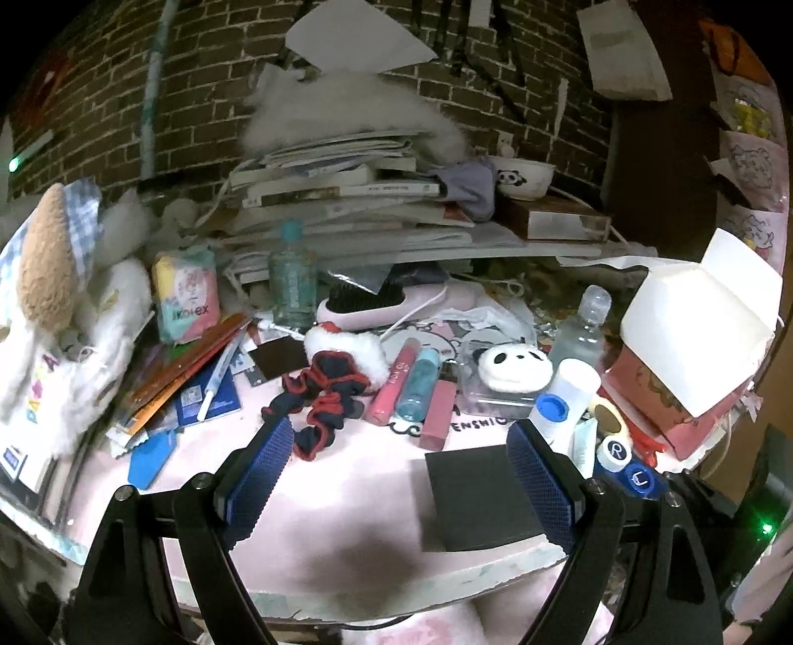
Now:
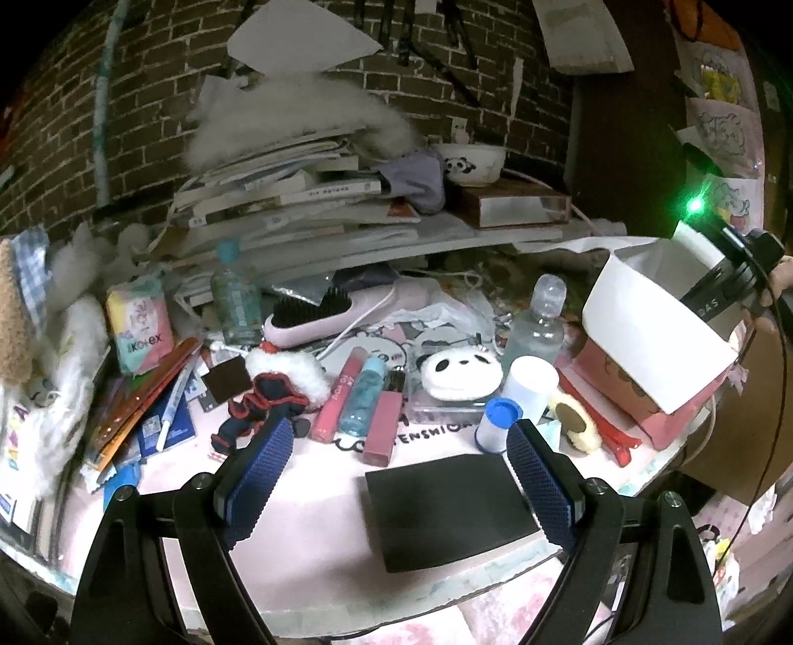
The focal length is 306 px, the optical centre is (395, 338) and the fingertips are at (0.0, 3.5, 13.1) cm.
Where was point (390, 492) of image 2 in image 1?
[447, 474]
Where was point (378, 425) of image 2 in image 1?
[434, 411]
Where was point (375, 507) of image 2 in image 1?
[433, 487]
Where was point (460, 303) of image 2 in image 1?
[504, 308]
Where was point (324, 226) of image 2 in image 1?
[383, 221]
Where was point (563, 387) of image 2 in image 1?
[600, 392]
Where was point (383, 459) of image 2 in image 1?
[440, 443]
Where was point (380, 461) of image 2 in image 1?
[436, 444]
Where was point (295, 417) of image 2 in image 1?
[352, 397]
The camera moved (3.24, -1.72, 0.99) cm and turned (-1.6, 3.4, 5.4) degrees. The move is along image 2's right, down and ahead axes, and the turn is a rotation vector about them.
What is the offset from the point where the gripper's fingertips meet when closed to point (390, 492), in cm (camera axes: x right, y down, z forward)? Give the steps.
Match in image 1: (447, 474)
Lens distortion: too large to triangulate
Estimated depth: about 16.5 cm
Right of the camera: about -0.3 cm
Down from the camera: about 9.1 cm
Offset = (right, down, depth) - fingertips = (-0.3, 9.1, 16.5) - (0.0, 3.5, 13.1) = (-0.3, 5.6, 3.4) cm
Between the fingers? no
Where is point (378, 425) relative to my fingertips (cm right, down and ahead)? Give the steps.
Match in image 1: (434, 411)
Lens distortion: small
With the camera's turn undone = (434, 411) rotated by (1.6, -3.4, -5.4) degrees = (422, 399)
Parallax in x = 422 - 378 = 44 px
Pixels from centre = 422 - 395 = 27 px
Depth = (focal length * move right - pixels from centre * move ahead) / parallax = (306 * 3.24 - 27 * 0.99) / 44 = (991.44 - 26.73) / 44 = 964.71 / 44 = 21.9 cm
Right of the camera: about -1.3 cm
Down from the camera: about 6.4 cm
Offset = (right, down, depth) - fingertips = (-1.3, 6.4, 21.9) - (0.0, 3.5, 13.1) = (-1.3, 2.9, 8.8) cm
Between the fingers? no
